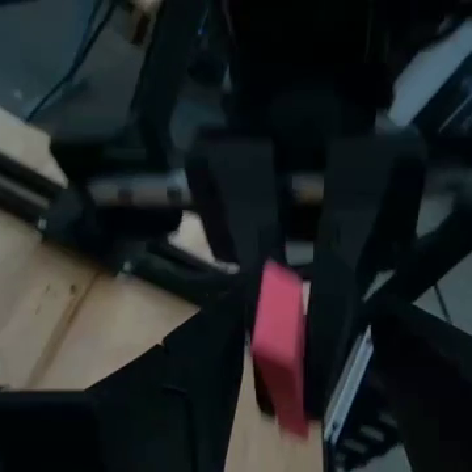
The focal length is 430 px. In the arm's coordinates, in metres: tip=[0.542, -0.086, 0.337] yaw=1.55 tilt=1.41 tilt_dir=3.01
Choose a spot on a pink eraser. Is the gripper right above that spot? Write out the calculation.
Pink eraser: pixel (278, 321)
Where the gripper would land: (311, 315)
Error right in the picture ~ -0.012 m
Error up in the picture ~ -0.012 m
Picture right, in the arm's axes = (cos(yaw), sin(yaw)) = (cos(1.55), sin(1.55)) = (0.021, 1.000)
Picture up, in the arm's axes = (-sin(yaw), cos(yaw)) = (-1.000, 0.021)
Move = error right * picture right + error up * picture up = -0.012 * (0.021, 1.000) + (-0.012) * (-1.000, 0.021) = (0.012, -0.012) m
Target = tip + move = (0.542, -0.086) + (0.012, -0.012) = (0.554, -0.098) m
Distance to move = sqrt(0.012**2 + (-0.012)**2) = 0.017 m
Lined up (within 0.02 m)? 0.017 < 0.02, so yes
